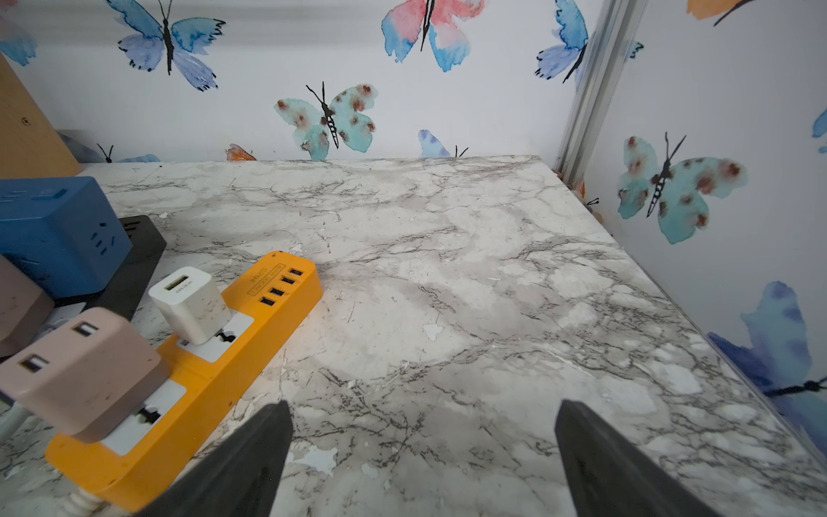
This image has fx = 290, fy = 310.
what's the forward distance to the pink plug at pixel x=84, y=376 from the fingertips along the gripper's pointing direction 2.8 centimetres
What's the fingertip-to-target distance if the target is the orange strip? 14.9 centimetres
The pink plug at pixel x=84, y=376, left of the hand or right of it? Left
Please say if the white plug at pixel x=191, y=304 is on the left or right of the tool. Left
Estimate depth: the white plug at pixel x=191, y=304. 16.8 centimetres
